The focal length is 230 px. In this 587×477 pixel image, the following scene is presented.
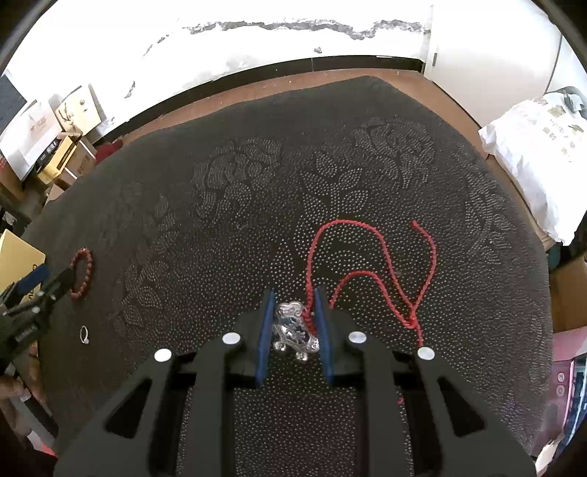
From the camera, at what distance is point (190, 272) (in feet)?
0.529

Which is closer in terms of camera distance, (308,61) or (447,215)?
(447,215)

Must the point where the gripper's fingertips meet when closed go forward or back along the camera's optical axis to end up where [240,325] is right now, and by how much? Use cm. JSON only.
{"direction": "back", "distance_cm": 4.1}

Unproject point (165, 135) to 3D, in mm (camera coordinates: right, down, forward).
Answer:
(-183, -147, 255)

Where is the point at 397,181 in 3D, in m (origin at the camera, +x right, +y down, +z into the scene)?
(0.088, -0.051, 0.174)

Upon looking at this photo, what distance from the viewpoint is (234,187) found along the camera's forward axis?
0.191 m

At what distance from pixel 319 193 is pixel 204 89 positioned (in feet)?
4.708

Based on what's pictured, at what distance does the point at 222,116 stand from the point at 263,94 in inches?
41.70

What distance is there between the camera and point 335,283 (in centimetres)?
14.5

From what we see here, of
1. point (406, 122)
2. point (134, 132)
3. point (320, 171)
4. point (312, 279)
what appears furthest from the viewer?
point (134, 132)

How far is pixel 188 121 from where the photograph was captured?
262 millimetres

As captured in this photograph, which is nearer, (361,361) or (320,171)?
(361,361)

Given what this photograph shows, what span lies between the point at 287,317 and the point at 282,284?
33 millimetres

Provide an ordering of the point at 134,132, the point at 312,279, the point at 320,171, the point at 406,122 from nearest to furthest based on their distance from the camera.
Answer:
the point at 312,279 → the point at 320,171 → the point at 406,122 → the point at 134,132

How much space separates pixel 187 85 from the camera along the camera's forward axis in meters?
1.050

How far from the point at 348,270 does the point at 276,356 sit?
74mm

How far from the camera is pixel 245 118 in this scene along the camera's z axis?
239mm

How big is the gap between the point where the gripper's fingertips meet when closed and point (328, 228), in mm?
60

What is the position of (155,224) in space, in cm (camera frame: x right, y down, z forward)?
(-13.5, -1.5, 18.7)

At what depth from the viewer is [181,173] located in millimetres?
211

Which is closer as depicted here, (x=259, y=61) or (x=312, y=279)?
(x=312, y=279)

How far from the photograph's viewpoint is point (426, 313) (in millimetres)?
127

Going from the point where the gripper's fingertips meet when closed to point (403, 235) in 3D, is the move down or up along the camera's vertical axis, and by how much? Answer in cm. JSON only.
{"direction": "up", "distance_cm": 4.0}

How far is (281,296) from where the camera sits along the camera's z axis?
146mm

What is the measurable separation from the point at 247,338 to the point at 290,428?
0.087 m

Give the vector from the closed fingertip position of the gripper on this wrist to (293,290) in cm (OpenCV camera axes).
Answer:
(-0.2, -0.3, 1.7)

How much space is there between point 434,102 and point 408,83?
241 millimetres
